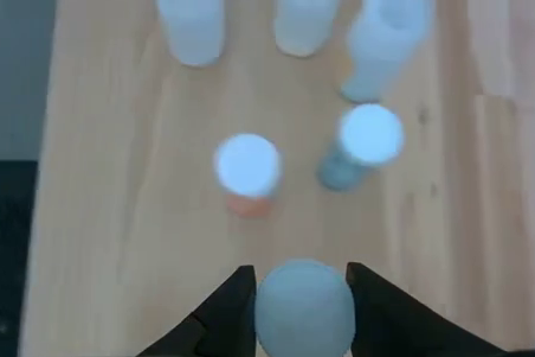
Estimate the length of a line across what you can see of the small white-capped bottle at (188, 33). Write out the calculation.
Physical size ≈ 3.3 cm
Opposite edges: (166, 33), (224, 33)
Size in the image = 224 - 166 = 58 px
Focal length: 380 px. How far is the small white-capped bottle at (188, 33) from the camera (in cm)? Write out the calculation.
Distance = focal length * physical size / size in the image = 380 * 3.3 / 58 = 21.6 cm
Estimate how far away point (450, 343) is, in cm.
6.3
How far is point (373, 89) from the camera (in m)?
0.216
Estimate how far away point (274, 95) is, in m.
0.227
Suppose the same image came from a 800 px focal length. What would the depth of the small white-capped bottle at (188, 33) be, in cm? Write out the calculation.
Distance = focal length * physical size / size in the image = 800 * 3.3 / 58 = 45.5 cm
